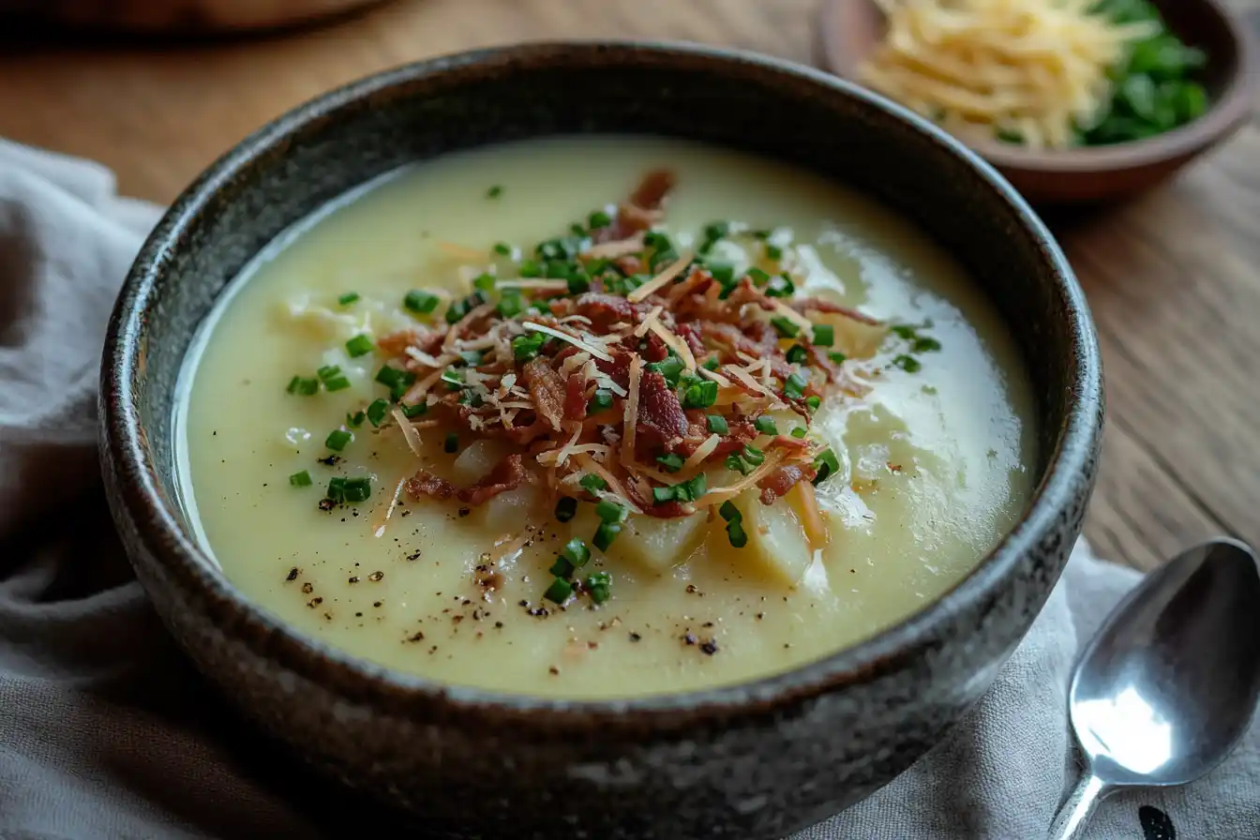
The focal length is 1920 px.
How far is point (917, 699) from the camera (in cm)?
28.1
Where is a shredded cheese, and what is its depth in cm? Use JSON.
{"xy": [568, 339], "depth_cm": 33.2}
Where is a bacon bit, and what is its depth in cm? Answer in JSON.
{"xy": [832, 310], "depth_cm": 36.0}
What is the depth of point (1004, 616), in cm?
28.8
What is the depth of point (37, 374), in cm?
37.4
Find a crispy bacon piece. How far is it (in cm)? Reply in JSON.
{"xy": [474, 491], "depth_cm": 32.4}
